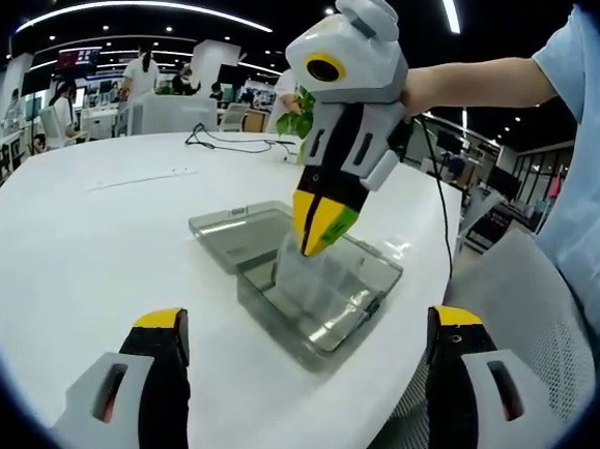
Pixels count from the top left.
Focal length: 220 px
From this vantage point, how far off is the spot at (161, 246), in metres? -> 0.244 metres
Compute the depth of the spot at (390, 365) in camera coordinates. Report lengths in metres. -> 0.171 metres
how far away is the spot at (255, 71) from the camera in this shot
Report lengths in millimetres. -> 4734 millimetres
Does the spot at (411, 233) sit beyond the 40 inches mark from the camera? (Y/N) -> N
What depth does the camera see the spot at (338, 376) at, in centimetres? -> 15.8 centimetres
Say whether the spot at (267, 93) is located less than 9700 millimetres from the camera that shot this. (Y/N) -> Y
